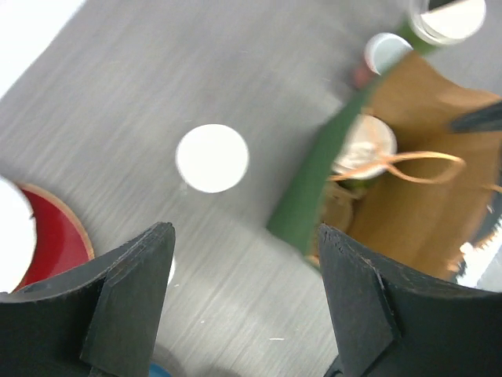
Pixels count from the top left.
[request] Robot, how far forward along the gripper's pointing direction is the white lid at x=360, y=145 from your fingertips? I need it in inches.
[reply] Roughly 8.5 inches.
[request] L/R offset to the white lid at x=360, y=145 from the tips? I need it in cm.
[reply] Around 14.6 centimeters to the right.
